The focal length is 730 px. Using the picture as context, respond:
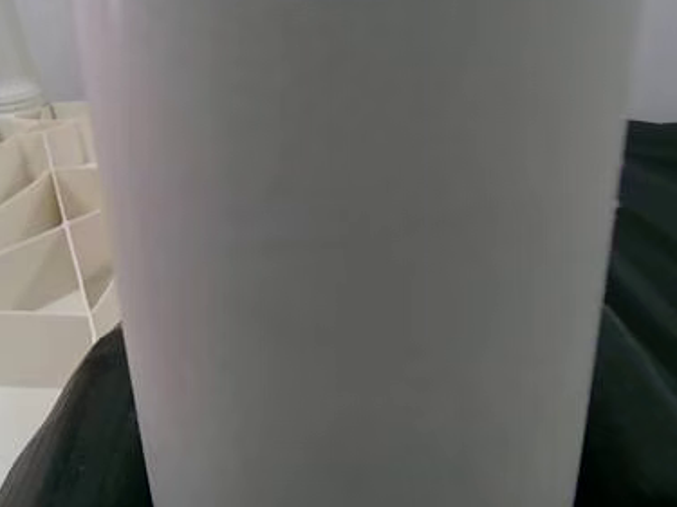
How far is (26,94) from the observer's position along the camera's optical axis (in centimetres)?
57.0

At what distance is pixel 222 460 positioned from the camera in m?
0.053

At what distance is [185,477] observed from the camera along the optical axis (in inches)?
2.15

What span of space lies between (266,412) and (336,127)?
21mm

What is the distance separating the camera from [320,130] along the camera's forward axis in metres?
0.050

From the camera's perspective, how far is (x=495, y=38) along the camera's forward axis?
0.165 ft

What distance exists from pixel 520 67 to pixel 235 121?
2.0cm

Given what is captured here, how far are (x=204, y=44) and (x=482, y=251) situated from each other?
0.026 m

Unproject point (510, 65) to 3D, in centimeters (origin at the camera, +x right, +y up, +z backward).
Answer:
(1.2, 1.3, -5.2)

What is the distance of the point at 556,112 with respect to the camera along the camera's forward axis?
55 millimetres

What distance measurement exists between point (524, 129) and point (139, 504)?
4.2 centimetres

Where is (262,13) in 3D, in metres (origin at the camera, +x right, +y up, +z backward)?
(-0.005, 0.016, -0.047)

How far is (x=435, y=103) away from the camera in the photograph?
5.1 cm

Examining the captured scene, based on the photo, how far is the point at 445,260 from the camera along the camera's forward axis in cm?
5.5

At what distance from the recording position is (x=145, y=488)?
6.0 centimetres

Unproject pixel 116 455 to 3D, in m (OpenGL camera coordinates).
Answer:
(-0.019, -0.017, -0.060)
